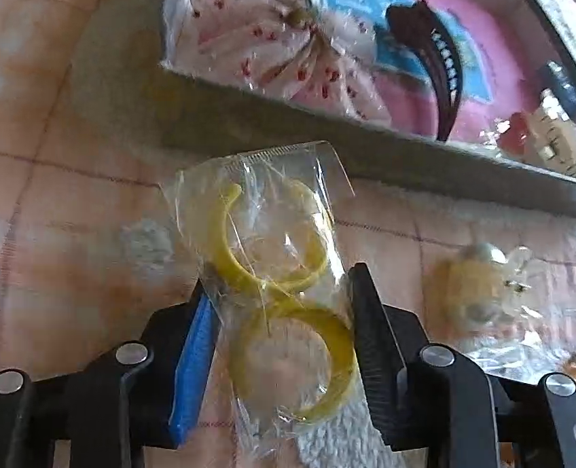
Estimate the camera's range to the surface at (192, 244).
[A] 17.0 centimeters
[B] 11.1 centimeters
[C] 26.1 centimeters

B

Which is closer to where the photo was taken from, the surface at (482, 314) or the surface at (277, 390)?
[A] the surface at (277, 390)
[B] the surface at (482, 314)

A

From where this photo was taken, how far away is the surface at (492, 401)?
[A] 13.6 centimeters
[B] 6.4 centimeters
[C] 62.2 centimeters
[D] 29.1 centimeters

B

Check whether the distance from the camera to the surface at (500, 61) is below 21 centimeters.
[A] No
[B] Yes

A

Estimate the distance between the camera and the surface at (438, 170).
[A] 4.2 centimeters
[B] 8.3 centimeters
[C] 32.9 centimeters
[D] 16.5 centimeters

D

